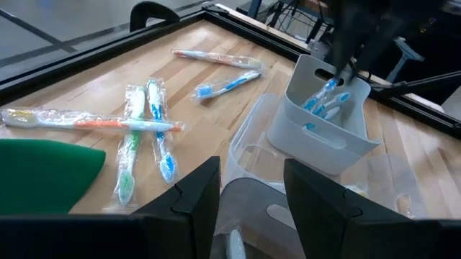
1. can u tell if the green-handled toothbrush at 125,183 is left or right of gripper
left
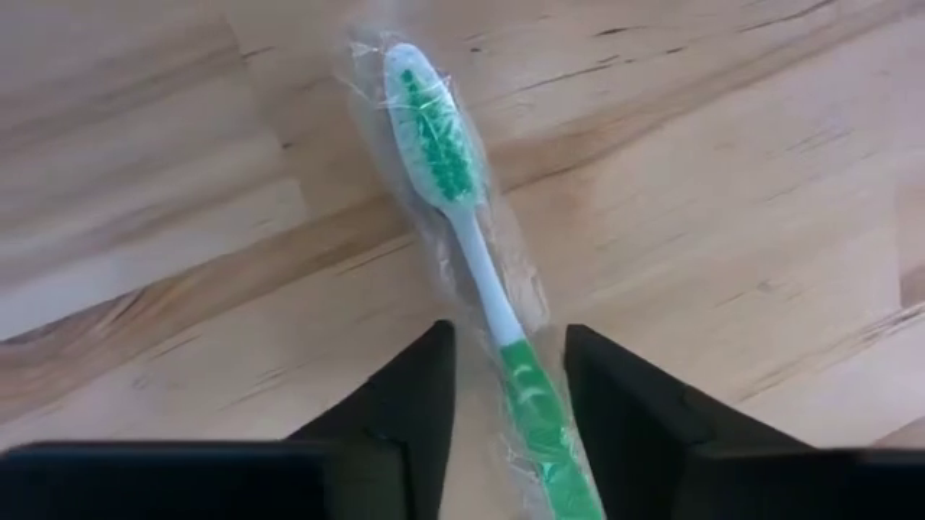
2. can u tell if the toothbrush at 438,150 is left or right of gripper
left
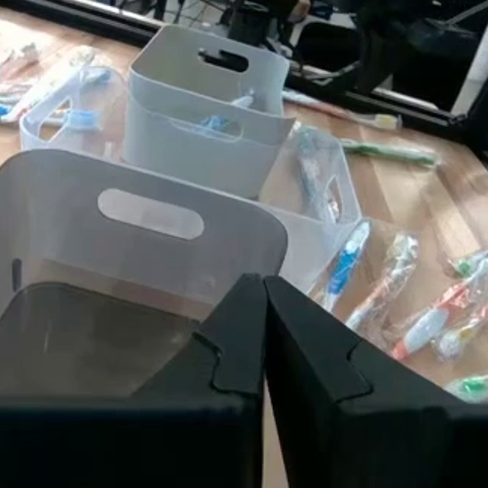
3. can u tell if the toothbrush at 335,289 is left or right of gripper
right
